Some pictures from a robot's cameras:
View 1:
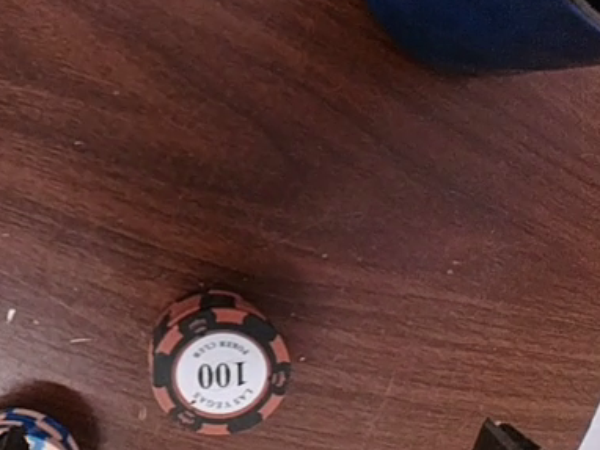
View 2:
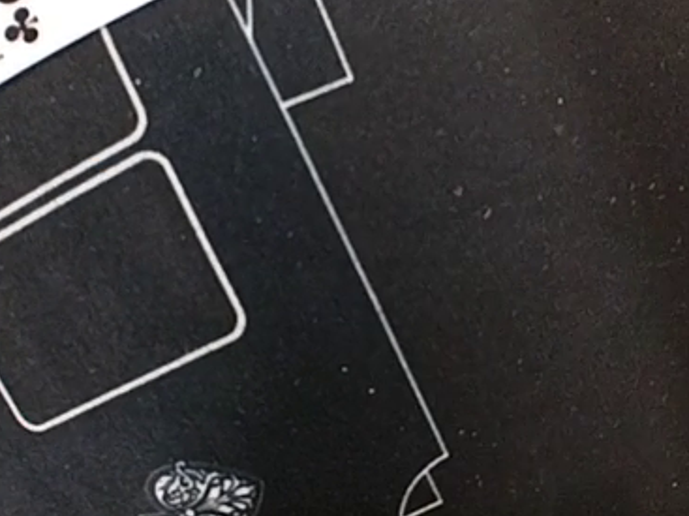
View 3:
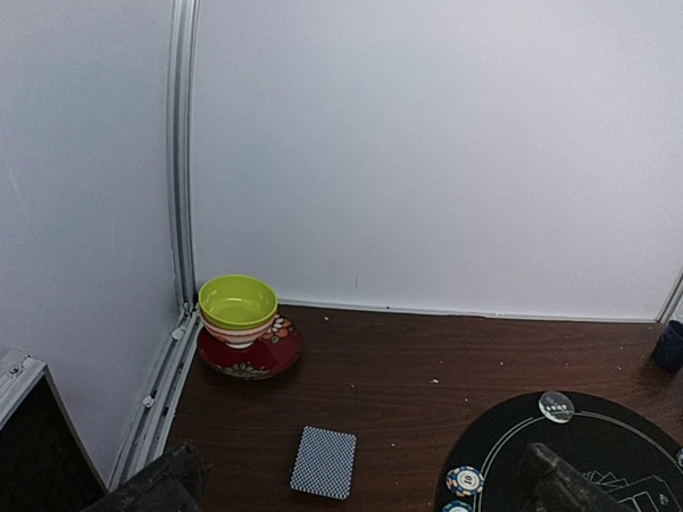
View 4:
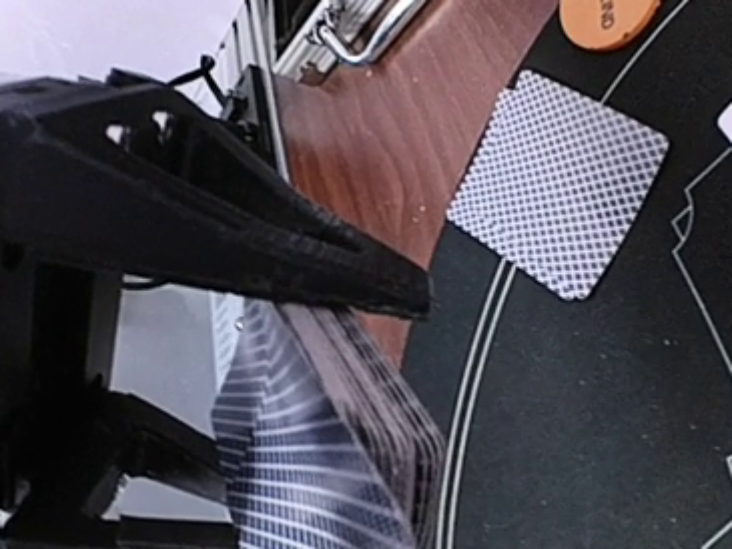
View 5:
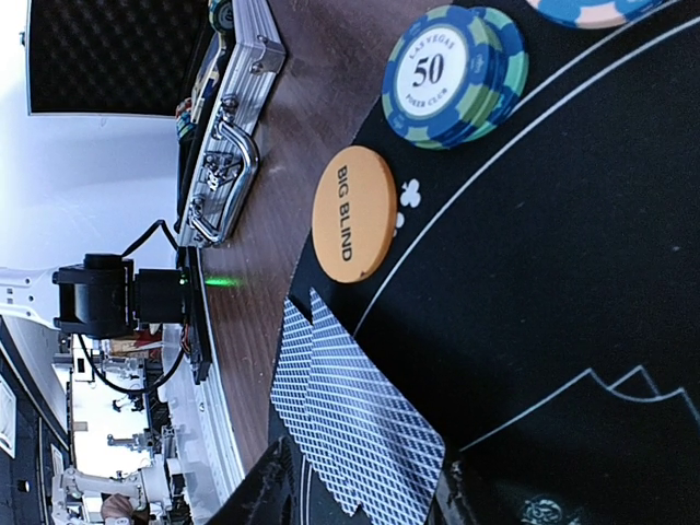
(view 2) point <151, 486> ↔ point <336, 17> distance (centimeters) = 8.5
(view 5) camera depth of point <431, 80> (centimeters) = 8.7
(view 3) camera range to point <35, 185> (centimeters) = 24.1
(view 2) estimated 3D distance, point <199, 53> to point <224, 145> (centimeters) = 1.5
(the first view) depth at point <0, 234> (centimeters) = 14.4
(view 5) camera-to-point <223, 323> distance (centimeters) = 29.4
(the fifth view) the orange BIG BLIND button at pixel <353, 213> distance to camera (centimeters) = 12.6
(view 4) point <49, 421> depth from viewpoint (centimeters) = 15.5
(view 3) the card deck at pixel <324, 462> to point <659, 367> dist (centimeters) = 73.5
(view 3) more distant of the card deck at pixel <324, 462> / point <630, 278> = point <630, 278>
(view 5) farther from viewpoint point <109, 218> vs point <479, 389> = point <109, 218>
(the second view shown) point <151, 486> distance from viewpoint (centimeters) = 10.4
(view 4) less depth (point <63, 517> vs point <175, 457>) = point <63, 517>
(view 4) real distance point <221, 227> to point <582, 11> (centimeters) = 19.9
